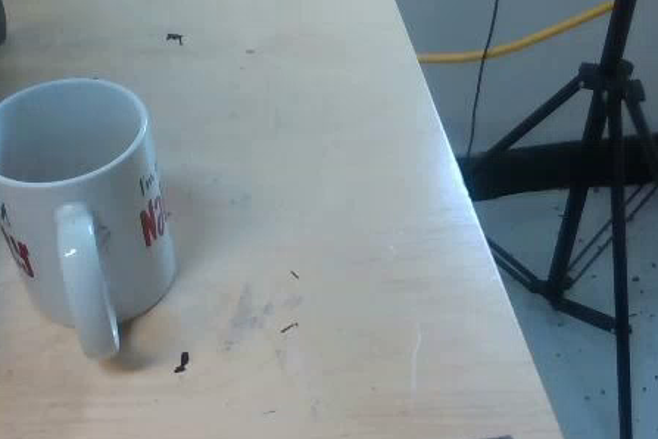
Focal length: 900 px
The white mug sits 45.5 centimetres from the camera.
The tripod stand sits 109.4 centimetres from the camera.
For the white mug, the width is 7.7 centimetres.
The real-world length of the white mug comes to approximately 12.2 centimetres.
